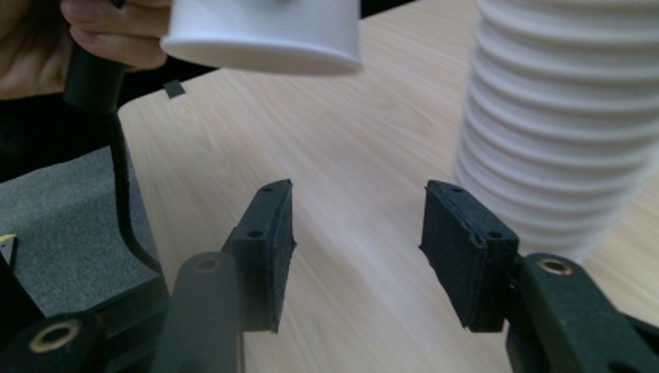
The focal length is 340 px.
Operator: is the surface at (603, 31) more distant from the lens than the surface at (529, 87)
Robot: No.
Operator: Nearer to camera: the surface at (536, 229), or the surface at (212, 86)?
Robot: The surface at (536, 229).
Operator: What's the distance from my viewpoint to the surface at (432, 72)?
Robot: 391 mm.
